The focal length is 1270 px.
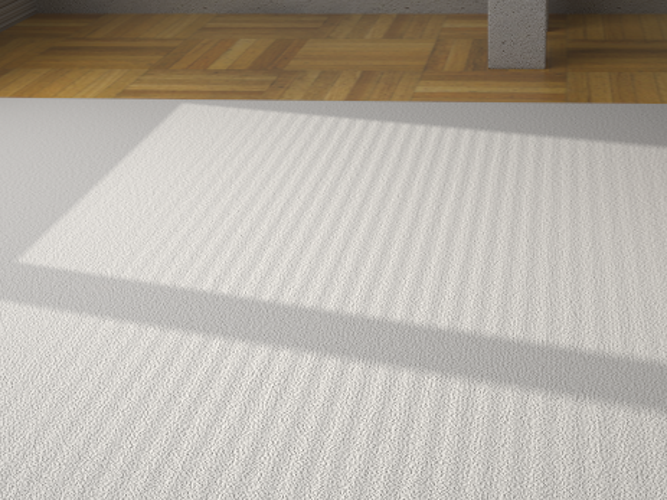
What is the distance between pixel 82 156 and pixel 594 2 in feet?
8.16

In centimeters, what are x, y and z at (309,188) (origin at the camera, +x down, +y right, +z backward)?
(-16, -6, -331)

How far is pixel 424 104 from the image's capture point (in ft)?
13.2

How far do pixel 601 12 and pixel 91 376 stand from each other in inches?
135

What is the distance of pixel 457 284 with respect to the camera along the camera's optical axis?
8.86 ft

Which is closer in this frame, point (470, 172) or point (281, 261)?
point (281, 261)

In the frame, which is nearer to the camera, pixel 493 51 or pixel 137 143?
pixel 137 143

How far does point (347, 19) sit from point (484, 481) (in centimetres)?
354

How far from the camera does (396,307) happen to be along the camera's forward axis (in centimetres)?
261

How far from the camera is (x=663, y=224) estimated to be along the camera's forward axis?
2.97 metres

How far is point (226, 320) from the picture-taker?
2587 mm

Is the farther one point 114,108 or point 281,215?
point 114,108

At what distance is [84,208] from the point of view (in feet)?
10.6

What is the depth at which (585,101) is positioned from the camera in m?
3.98

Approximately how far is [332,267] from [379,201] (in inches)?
17.0

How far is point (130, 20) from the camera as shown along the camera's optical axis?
5411mm

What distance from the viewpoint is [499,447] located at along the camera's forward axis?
2091mm

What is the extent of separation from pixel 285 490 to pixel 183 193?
56.8 inches

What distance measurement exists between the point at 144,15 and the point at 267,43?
859 millimetres

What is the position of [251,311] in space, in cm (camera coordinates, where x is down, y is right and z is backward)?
(12, -17, -262)

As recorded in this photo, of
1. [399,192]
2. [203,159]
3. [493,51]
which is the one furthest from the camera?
[493,51]

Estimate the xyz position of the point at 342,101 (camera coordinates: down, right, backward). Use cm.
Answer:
(-48, 3, -408)

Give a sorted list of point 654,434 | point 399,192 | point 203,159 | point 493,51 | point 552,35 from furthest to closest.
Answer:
1. point 552,35
2. point 493,51
3. point 203,159
4. point 399,192
5. point 654,434
